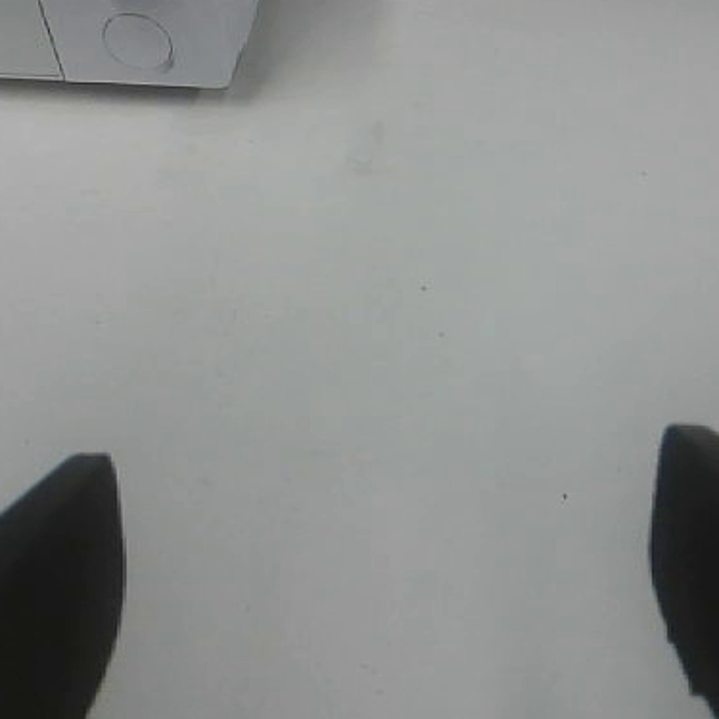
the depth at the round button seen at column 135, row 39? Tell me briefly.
It's 49.5 centimetres away.
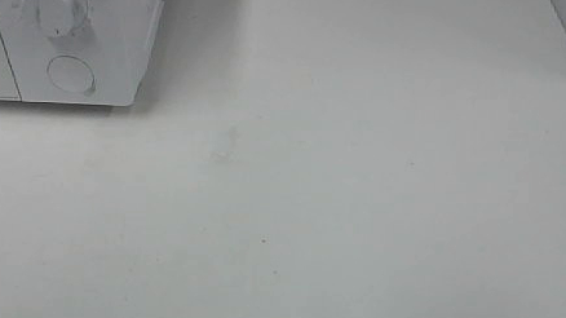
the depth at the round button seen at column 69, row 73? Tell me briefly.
It's 49.5 centimetres away.
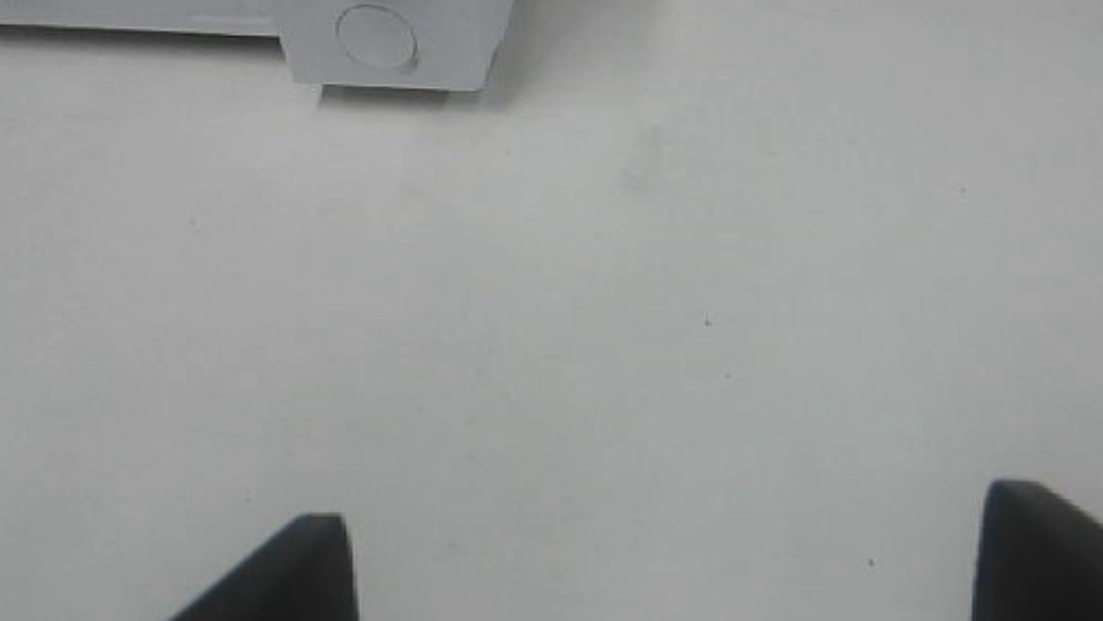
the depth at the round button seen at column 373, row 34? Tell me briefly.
It's 49.5 centimetres away.
